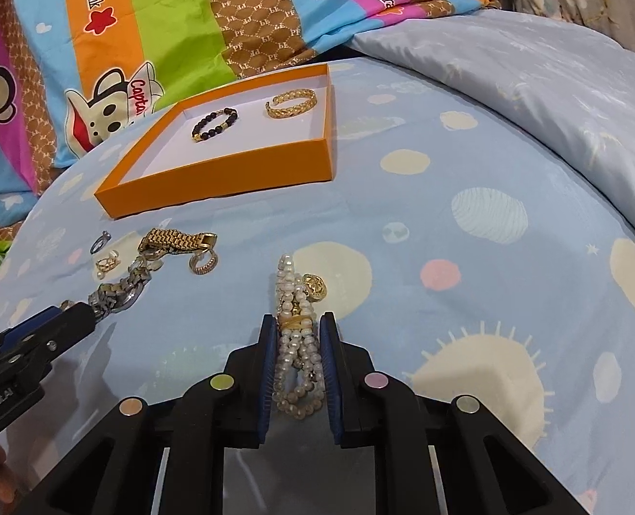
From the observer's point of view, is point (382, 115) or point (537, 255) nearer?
point (537, 255)

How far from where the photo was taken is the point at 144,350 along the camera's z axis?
13.6cm

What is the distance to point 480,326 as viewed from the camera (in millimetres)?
114

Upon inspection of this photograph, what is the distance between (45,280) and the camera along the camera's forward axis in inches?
7.80

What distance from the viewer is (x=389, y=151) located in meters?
0.20

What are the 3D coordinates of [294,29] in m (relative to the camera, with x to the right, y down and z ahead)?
(-0.032, -0.374, 0.388)

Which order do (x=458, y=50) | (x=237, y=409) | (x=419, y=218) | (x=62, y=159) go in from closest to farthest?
1. (x=237, y=409)
2. (x=419, y=218)
3. (x=458, y=50)
4. (x=62, y=159)

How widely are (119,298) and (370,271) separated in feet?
0.50

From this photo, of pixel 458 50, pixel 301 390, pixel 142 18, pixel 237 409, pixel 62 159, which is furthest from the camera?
pixel 62 159

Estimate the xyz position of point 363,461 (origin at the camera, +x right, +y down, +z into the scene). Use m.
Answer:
(0.018, 0.075, 0.091)

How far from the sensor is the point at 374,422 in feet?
0.22

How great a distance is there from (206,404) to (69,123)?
0.60 metres

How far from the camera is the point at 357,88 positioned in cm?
30.3

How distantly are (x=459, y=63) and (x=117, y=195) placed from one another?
0.35 metres

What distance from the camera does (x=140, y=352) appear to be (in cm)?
13.6

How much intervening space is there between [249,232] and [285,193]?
3.7 cm

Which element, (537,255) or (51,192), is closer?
(537,255)

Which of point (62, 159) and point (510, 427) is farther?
point (62, 159)

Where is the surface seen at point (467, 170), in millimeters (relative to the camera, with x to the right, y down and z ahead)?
(101, -57, 177)

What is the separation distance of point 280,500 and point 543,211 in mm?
200

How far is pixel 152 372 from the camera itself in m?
0.13

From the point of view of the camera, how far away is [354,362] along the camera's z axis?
3.53 inches

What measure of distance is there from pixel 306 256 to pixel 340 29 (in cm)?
47.1
